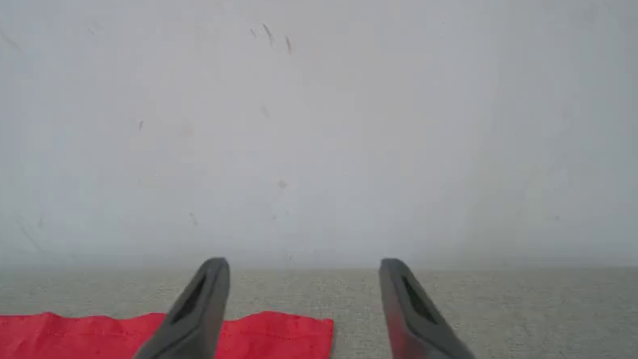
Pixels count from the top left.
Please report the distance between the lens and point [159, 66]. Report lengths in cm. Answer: 42.1cm
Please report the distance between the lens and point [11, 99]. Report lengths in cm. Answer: 45.6cm
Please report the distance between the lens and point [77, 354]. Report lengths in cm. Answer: 30.1cm
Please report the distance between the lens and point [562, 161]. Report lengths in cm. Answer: 42.9cm
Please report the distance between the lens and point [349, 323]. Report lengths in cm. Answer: 32.6cm
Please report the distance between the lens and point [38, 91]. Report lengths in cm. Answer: 44.7cm
